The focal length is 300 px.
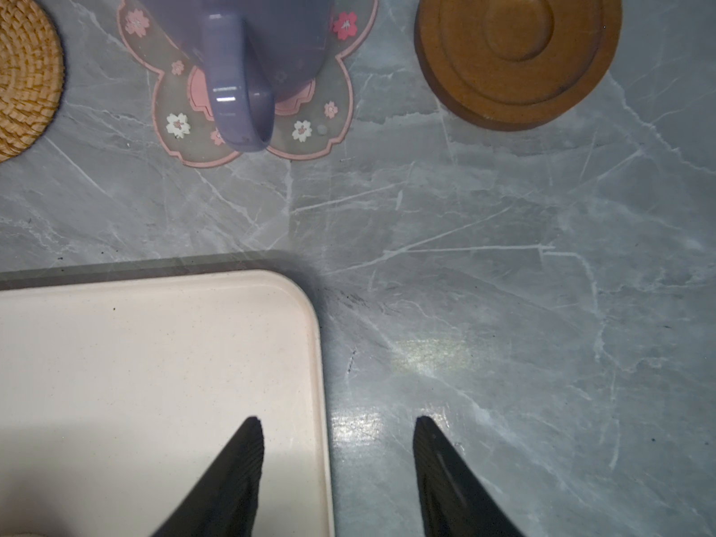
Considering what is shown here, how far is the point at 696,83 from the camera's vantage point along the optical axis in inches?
7.28

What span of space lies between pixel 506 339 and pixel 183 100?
23.4 centimetres

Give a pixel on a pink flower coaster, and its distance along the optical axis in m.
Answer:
(322,121), 0.175 m

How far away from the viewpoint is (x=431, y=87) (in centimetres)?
17.8

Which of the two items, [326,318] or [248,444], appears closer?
[248,444]

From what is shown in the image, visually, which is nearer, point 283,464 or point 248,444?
point 248,444

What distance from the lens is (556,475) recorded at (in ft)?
0.620

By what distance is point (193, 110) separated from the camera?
172mm

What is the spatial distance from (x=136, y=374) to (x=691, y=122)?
0.353 m

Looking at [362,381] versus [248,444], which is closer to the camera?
[248,444]

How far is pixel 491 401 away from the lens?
186 millimetres

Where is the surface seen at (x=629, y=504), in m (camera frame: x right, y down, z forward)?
(0.157, 0.128, 0.191)

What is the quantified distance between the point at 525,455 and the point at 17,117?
35.7 cm

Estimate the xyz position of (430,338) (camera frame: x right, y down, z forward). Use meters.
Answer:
(0.042, 0.039, 0.184)

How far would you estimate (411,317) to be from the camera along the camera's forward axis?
18.3cm

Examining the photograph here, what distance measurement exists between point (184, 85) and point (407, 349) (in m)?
0.199

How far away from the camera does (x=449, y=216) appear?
0.182 metres

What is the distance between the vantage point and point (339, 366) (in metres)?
0.182
